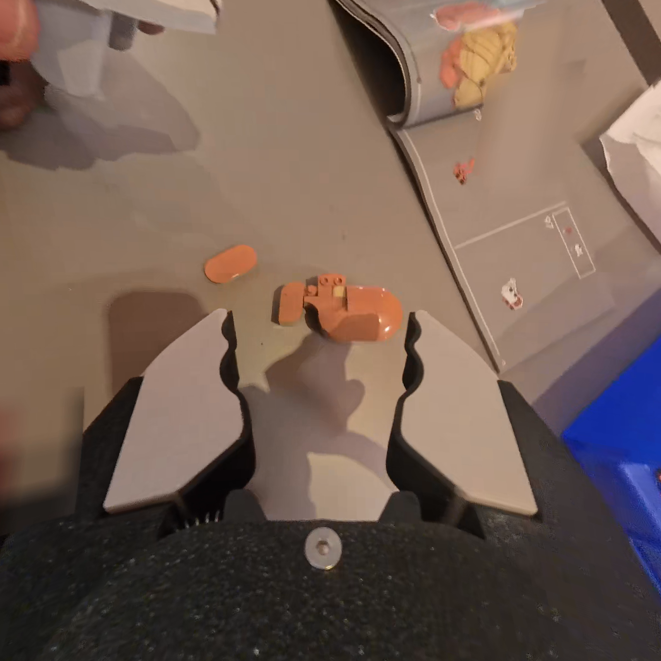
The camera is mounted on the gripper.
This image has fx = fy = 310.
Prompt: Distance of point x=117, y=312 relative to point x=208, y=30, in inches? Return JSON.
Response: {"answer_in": 5.3}

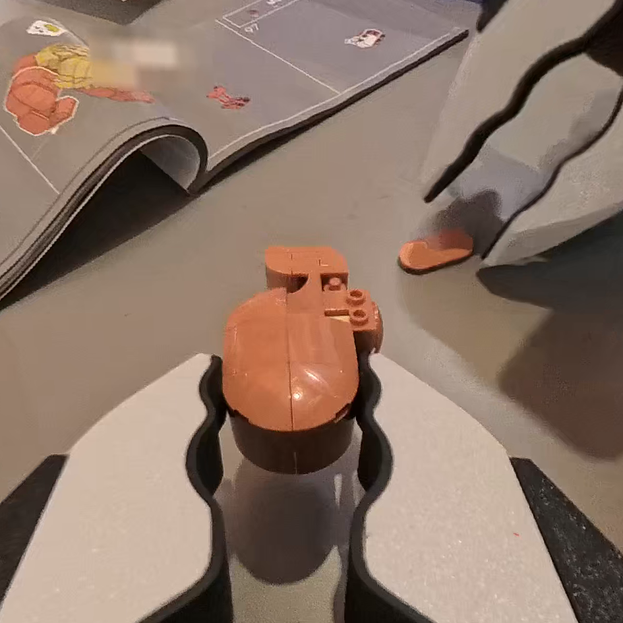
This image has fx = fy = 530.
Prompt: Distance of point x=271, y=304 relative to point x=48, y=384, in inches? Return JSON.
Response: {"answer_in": 4.5}

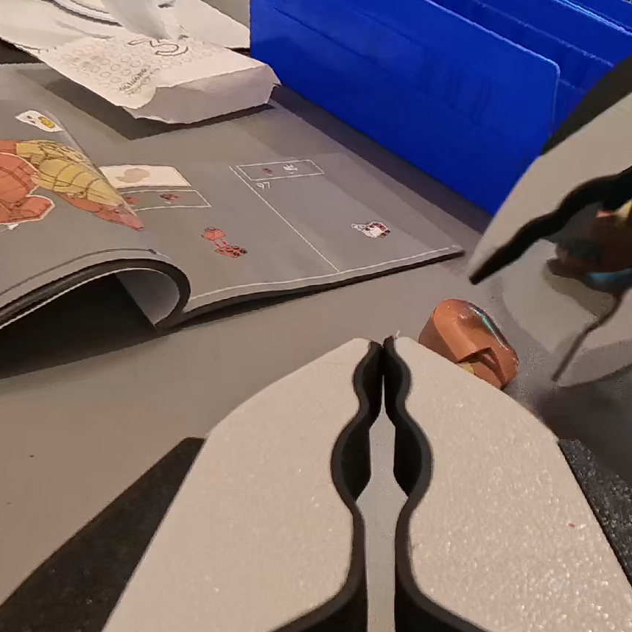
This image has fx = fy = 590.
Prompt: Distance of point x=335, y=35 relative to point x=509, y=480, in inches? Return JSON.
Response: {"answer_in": 17.2}

